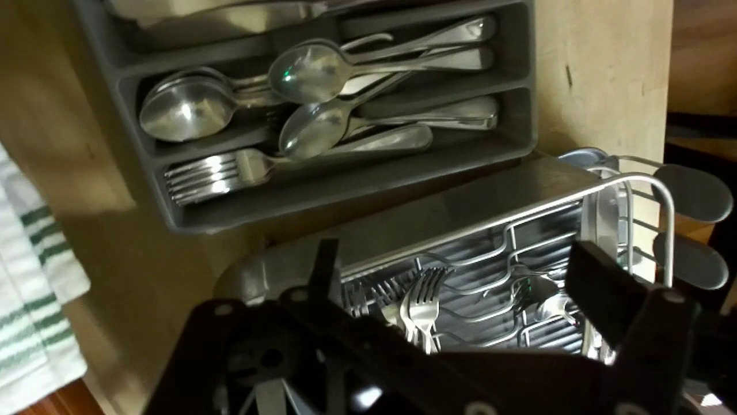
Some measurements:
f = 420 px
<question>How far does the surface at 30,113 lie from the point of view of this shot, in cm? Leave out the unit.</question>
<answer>30.6</answer>
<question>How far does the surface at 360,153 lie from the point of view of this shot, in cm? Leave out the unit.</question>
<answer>35.9</answer>
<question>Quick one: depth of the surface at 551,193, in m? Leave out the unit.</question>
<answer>0.296</answer>
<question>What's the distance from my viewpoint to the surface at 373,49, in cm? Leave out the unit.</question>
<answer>33.3</answer>
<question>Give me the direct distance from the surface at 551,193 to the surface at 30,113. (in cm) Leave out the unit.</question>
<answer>37.7</answer>
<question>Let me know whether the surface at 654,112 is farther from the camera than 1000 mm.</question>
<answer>No.</answer>
